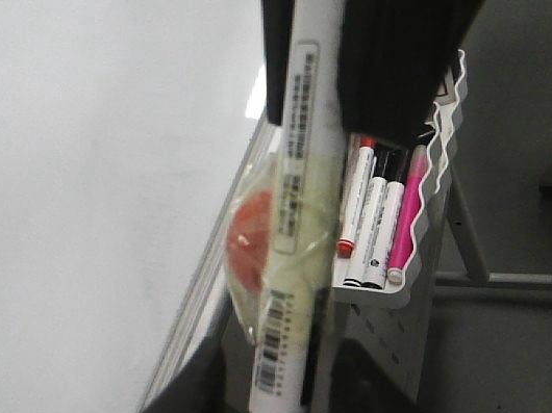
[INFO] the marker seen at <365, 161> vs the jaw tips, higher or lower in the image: higher
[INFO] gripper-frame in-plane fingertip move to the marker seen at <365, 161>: right: 8.5 cm and down: 3.5 cm
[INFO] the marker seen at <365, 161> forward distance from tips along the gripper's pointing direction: 36.4 cm
